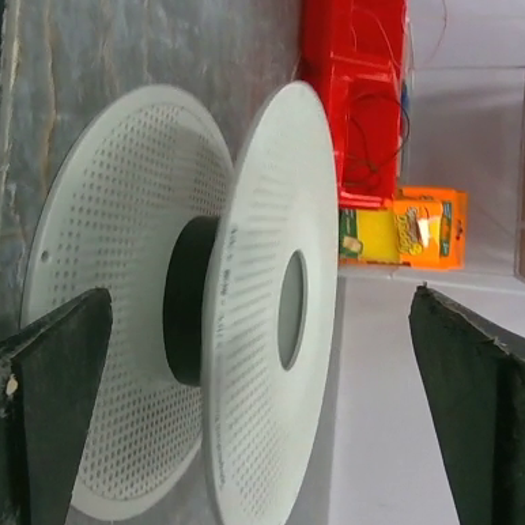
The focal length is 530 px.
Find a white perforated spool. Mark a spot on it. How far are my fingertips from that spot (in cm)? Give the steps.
Where the fingertips would meet: pixel (258, 302), depth ≈ 14.9 cm
White perforated spool: pixel (150, 167), depth ≈ 23.9 cm
Forward = object depth - fingertip depth = 23.9 - 14.9 = 9.0 cm
Right of the fingertips ≈ -5.0 cm
Down from the fingertips ≈ -4.9 cm
Straight-line distance = √(forward² + right² + down²) = √(9.0² + (-5.0)² + (-4.9)²) = 11.4 cm
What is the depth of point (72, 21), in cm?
18.3
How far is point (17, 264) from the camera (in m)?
0.165
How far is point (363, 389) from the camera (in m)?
0.847
